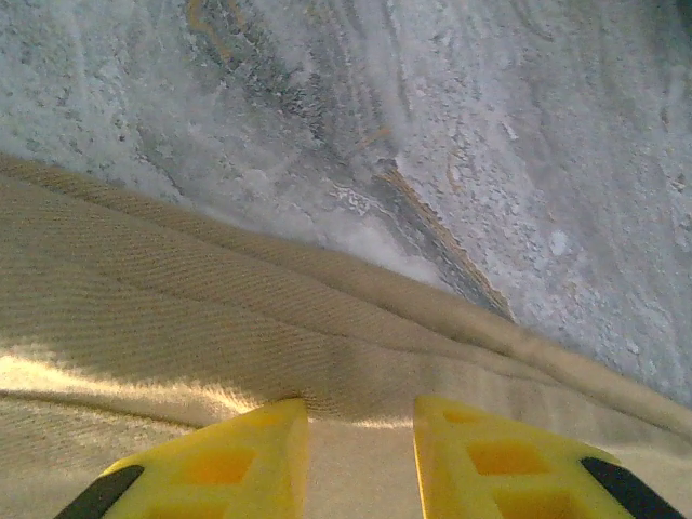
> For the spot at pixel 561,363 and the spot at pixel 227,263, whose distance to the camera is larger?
The spot at pixel 561,363
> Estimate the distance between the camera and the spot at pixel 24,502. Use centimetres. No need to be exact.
10 cm
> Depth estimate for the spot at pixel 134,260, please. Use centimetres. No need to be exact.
10 cm
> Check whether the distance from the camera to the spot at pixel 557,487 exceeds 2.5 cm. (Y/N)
Y
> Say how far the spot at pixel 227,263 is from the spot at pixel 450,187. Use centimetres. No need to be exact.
8 cm
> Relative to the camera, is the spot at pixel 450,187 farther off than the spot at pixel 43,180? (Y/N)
Y
